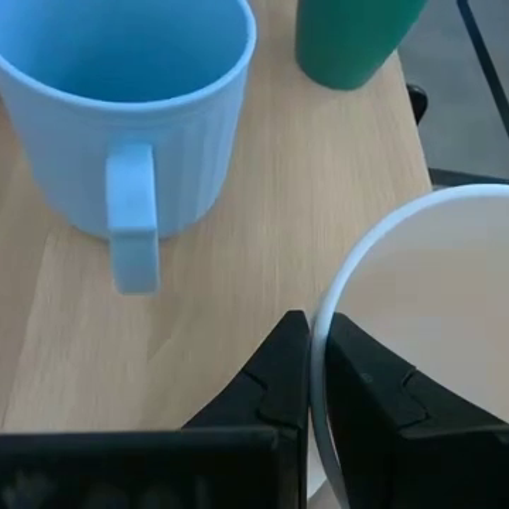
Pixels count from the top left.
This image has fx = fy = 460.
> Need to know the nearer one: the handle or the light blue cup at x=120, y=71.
The handle.
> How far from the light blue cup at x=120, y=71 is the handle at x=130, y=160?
87 mm.
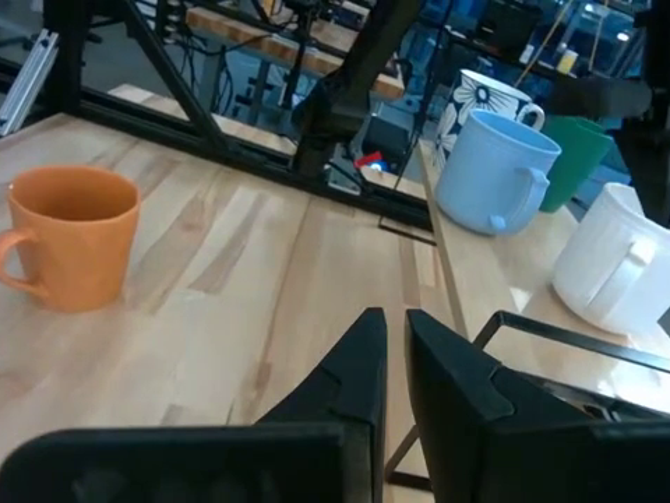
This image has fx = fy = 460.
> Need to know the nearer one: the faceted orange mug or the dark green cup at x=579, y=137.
The faceted orange mug.
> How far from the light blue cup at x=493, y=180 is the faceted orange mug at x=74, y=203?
349 mm.
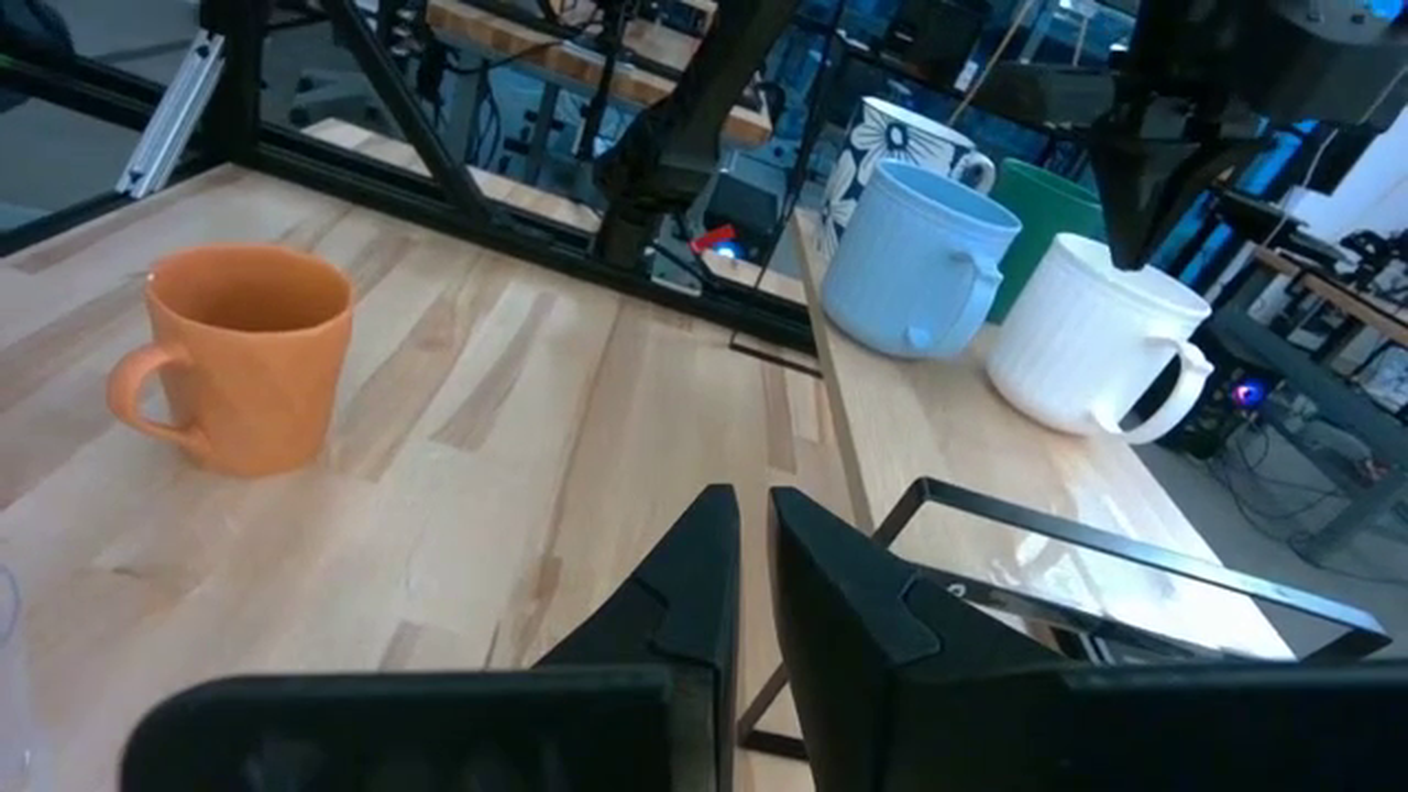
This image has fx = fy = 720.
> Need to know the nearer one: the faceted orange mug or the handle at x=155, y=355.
The handle.
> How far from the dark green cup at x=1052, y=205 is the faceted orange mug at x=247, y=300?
485 mm.
